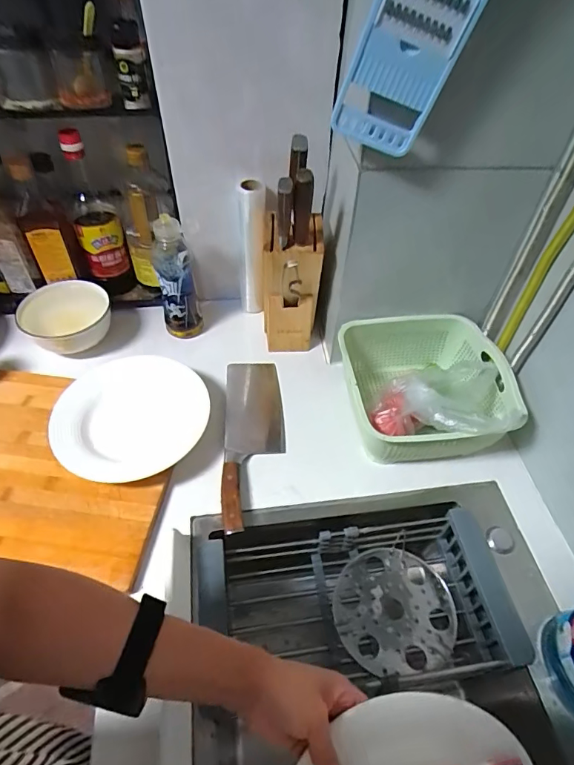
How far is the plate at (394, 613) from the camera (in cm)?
61.7
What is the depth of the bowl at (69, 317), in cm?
77.6
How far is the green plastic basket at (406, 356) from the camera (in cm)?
69.0
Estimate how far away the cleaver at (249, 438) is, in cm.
69.1
